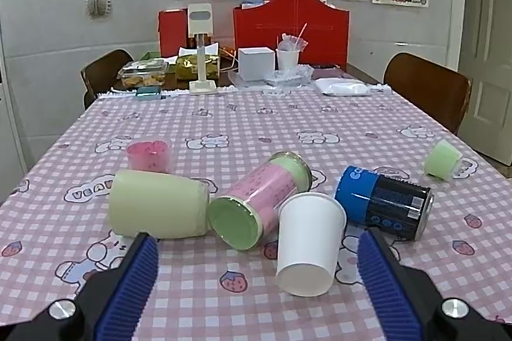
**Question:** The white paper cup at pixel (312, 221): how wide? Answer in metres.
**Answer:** approx. 0.059 metres

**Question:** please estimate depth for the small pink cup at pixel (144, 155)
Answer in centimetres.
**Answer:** approx. 45.7 centimetres

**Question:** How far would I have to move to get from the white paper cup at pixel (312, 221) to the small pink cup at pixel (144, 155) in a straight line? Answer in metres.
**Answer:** approx. 0.241 metres

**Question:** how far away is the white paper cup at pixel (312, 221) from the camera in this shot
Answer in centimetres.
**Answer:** approx. 34.1 centimetres

